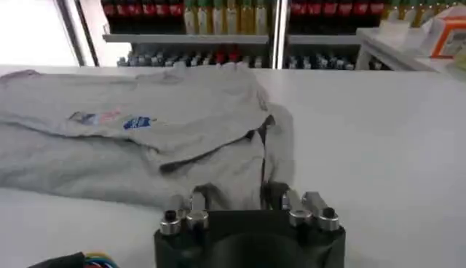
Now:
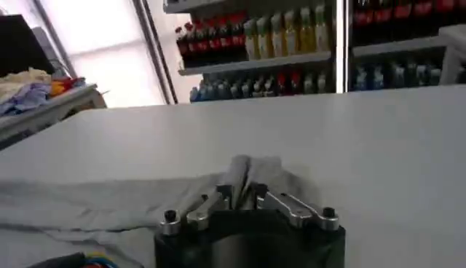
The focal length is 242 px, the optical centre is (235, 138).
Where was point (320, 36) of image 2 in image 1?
[259, 19]
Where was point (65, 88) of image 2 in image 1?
out of view
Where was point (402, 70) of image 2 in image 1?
[326, 62]
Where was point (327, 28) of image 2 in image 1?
[266, 12]
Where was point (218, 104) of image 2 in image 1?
[163, 70]
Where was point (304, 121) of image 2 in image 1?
[260, 91]
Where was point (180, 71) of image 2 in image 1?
[104, 35]
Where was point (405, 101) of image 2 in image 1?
[345, 80]
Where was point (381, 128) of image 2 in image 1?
[329, 100]
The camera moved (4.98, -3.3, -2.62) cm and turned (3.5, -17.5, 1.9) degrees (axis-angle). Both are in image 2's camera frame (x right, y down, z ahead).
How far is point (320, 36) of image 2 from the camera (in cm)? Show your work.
Match in image 1: (259, 19)
Lens distortion: small
With the camera's turn undone = (259, 19) rotated by (-3.5, 17.5, -1.9) degrees = (333, 27)
Shift in x = 333 - 320 = 13 px
Pixels from centre = 333 - 235 = 98 px
Depth = (focal length · move right - pixels from centre · move ahead) / shift = (242 · 4.98 - 98 · (-2.62)) / 13 = (1205.16 - (-256.76)) / 13 = 1461.92 / 13 = 112.5 cm
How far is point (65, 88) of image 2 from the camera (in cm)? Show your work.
Match in image 1: out of view, so can't triangulate
Depth ≈ 133.3 cm
